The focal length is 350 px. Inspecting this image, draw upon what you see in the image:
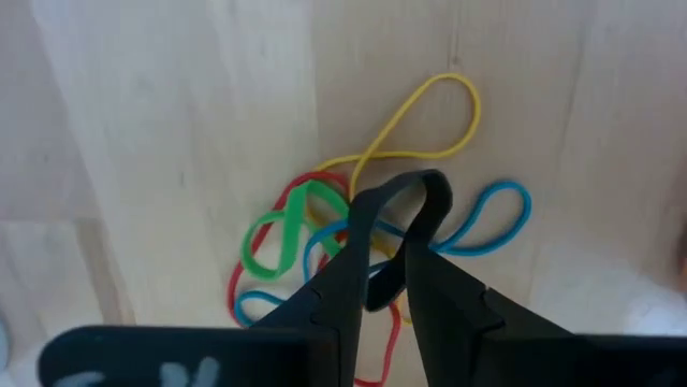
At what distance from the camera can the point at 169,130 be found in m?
0.132

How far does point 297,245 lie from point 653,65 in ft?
0.477

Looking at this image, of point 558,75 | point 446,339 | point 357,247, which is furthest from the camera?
point 558,75

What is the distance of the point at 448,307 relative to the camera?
7.1 centimetres

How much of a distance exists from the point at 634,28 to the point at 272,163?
0.136 meters

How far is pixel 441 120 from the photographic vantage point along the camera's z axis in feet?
0.424

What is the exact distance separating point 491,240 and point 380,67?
0.085 metres

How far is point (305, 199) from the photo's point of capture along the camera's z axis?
0.456 ft

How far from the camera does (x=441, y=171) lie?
0.137 metres

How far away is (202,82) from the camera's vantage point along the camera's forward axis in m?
0.125

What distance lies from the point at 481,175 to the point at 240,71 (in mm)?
99

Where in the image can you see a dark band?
[399, 192]

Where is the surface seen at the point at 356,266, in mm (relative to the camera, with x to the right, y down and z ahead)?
(3, 17, 86)

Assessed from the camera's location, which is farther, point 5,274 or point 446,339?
point 5,274

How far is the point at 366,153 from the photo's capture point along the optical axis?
0.134m

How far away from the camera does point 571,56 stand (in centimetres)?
12.0

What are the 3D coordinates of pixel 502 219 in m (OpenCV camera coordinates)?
(0.065, 0.009, 0.144)

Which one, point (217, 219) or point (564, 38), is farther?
point (217, 219)
